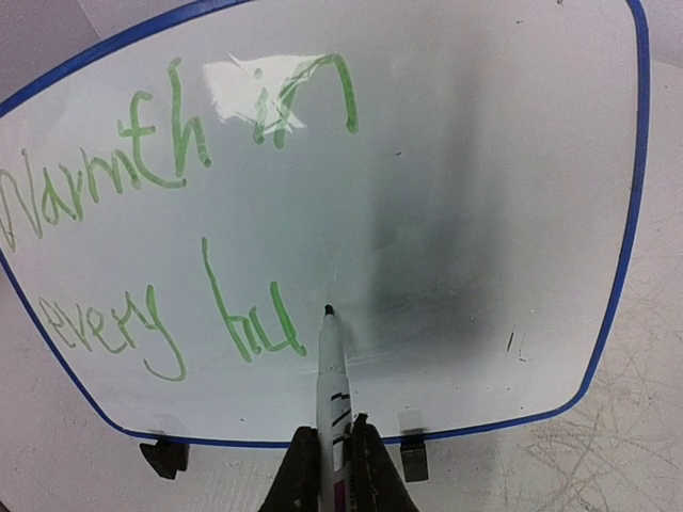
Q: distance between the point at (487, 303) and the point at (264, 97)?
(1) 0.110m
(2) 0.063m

(1) 0.110m

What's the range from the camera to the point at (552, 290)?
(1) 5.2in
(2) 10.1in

(1) 5.2in

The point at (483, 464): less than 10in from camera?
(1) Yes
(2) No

(1) Yes

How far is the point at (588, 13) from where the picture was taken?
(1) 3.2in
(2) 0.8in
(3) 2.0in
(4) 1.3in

(1) 3.2in

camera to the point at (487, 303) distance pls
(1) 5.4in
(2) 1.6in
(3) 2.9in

(1) 5.4in

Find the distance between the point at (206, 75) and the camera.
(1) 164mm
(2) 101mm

(2) 101mm

